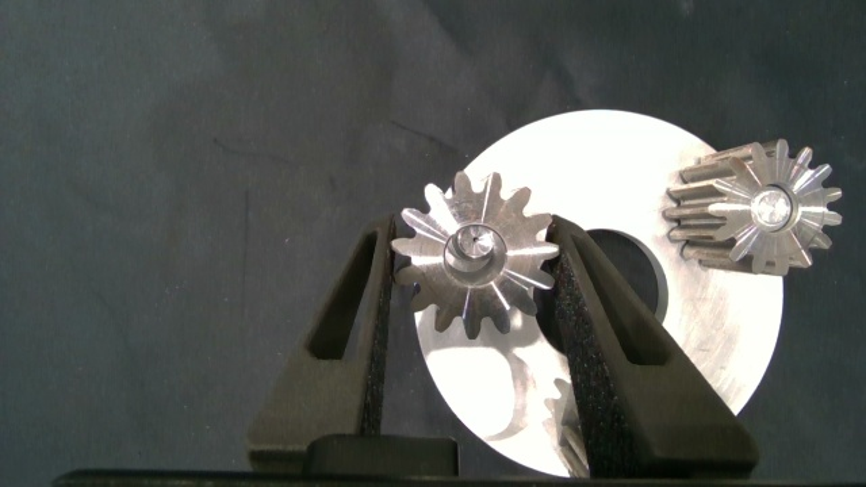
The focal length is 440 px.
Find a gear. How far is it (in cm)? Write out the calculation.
Position in the image: (476, 249)
Endpoints: (459, 174), (487, 317)
Size in the image = √((487 - 459)² + (317 - 174)²) = 146 px
Physical size ≈ 3.6 cm
Distance = focal length · physical size / size in the image = 440 · 3.6 / 146 = 10.8 cm
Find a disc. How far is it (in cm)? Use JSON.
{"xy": [597, 160], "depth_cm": 15.8}
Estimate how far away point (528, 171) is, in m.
0.159
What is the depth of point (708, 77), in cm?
16.7
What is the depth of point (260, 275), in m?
0.166
